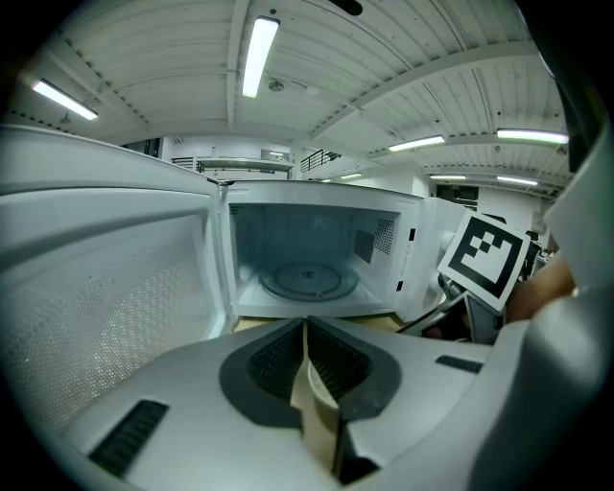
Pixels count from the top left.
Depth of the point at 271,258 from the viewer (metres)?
0.460 m.

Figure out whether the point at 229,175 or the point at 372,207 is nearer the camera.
The point at 372,207.

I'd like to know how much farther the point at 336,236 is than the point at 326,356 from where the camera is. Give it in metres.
0.392 m.

